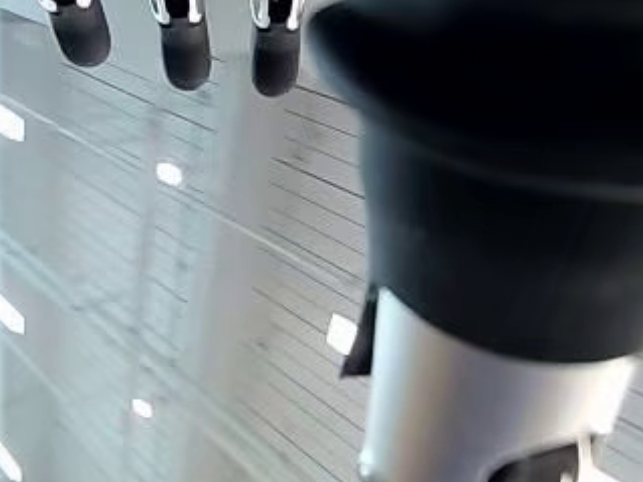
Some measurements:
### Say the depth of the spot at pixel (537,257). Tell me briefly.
In this image, the depth of the spot at pixel (537,257) is roughly 63mm.

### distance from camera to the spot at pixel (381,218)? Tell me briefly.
The range from the camera to the spot at pixel (381,218) is 71mm.

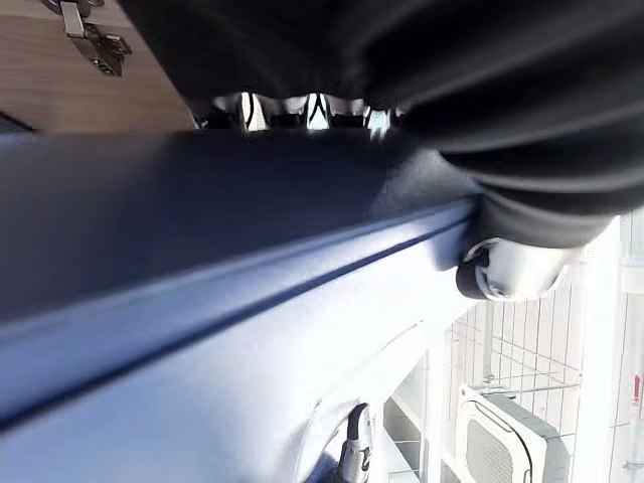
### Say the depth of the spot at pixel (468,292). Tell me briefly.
In this image, the depth of the spot at pixel (468,292) is roughly 129mm.

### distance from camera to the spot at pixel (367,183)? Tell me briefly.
The range from the camera to the spot at pixel (367,183) is 86mm.

